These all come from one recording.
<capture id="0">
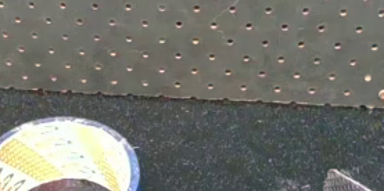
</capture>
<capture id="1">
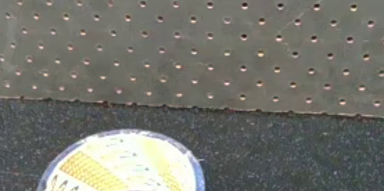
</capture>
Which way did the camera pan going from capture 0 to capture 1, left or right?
Left
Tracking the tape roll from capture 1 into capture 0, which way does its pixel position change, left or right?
Left
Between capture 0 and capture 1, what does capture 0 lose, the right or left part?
Left
